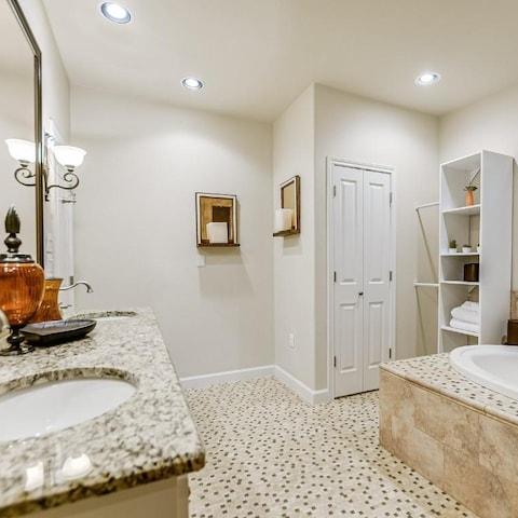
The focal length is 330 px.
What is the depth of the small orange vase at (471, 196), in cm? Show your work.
Edges: (470, 184), (470, 206)
Actual size ≈ 18.2 cm
Size in the image = 206 - 184 = 22 px
Depth = focal length × actual size / size in the image = 330 × 18.2 / 22 = 273.0 cm
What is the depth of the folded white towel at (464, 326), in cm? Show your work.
Edges: (449, 322), (480, 330)
Actual size ≈ 26.2 cm
Size in the image = √((480 - 449)² + (330 - 322)²) = 32 px
Depth = focal length × actual size / size in the image = 330 × 26.2 / 32 = 270.2 cm
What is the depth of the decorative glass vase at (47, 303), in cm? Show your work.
Edges: (47, 278), (46, 321)
Actual size ≈ 21.1 cm
Size in the image = √((47 - 46)² + (321 - 278)²) = 43 px
Depth = focal length × actual size / size in the image = 330 × 21.1 / 43 = 161.9 cm
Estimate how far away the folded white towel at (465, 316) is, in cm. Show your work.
Edges: (451, 311), (480, 319)
Actual size ≈ 25.1 cm
Size in the image = √((480 - 451)² + (319 - 311)²) = 30 px
Depth = focal length × actual size / size in the image = 330 × 25.1 / 30 = 276.1 cm
